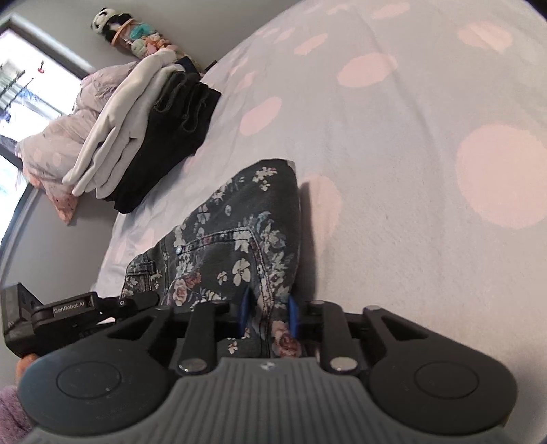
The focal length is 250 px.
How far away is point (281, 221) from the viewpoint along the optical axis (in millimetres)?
142

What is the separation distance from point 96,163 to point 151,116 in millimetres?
126

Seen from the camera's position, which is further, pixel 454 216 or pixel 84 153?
pixel 84 153

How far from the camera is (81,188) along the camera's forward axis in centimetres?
39.8

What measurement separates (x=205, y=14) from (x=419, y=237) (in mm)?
2018

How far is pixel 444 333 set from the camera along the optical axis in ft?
0.275

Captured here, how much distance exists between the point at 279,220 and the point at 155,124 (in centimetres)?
35.9

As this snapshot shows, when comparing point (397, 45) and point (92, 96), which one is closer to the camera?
point (397, 45)

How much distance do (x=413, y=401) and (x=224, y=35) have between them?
81.61 inches

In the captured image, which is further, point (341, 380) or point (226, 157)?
point (226, 157)

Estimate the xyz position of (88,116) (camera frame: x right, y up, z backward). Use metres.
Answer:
(-1.046, 0.659, -1.101)

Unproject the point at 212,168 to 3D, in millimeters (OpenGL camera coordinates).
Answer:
(-68, 75, -305)

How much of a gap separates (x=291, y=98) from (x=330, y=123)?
0.090 meters

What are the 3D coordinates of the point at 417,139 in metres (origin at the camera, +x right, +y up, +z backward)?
(0.094, 0.056, -0.132)

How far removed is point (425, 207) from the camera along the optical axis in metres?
0.114

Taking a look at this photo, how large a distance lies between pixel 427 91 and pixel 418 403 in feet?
0.624

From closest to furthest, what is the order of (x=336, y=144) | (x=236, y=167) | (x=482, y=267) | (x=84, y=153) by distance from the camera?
1. (x=482, y=267)
2. (x=336, y=144)
3. (x=236, y=167)
4. (x=84, y=153)

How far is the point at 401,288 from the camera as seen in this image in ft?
0.353

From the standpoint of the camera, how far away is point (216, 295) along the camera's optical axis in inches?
5.96

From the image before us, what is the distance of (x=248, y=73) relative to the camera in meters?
0.418

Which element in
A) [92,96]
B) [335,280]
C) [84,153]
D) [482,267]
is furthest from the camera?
[92,96]

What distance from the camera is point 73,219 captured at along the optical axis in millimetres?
1117
